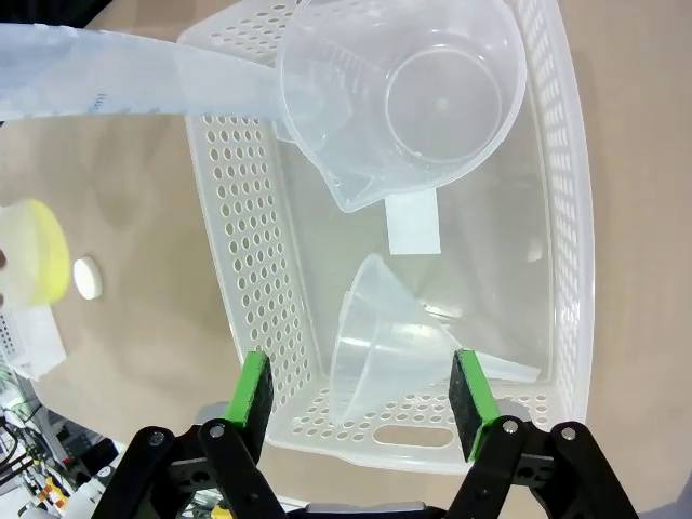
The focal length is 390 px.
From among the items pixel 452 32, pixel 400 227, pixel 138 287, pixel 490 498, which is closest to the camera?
pixel 490 498

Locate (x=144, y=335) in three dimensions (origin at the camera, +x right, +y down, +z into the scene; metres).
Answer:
(-0.240, 0.082, 0.411)

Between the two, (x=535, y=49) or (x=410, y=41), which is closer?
(x=535, y=49)

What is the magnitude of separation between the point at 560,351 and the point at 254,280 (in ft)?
0.695

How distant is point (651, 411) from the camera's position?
22.3 cm

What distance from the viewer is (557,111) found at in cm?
16.5

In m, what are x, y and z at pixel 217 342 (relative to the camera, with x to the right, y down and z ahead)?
(-0.128, 0.075, 0.363)

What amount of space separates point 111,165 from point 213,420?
0.372m

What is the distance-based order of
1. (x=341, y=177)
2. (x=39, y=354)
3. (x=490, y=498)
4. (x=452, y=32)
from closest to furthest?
1. (x=490, y=498)
2. (x=341, y=177)
3. (x=452, y=32)
4. (x=39, y=354)

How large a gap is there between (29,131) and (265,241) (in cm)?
49.1

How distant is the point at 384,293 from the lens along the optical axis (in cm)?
28.2

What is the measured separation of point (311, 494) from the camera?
381 mm

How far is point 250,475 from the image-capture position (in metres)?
0.081

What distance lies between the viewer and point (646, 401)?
22.4 centimetres

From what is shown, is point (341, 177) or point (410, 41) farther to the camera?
point (410, 41)

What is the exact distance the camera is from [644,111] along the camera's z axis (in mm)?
181

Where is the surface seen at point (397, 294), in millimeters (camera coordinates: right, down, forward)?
(35, 21, 279)

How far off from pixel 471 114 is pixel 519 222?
75 millimetres

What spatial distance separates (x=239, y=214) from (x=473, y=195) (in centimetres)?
15.2

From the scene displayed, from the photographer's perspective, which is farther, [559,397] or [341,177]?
[559,397]

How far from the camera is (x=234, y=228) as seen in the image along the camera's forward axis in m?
0.243

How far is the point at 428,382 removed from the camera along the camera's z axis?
285 millimetres

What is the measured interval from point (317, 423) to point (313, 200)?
0.165m
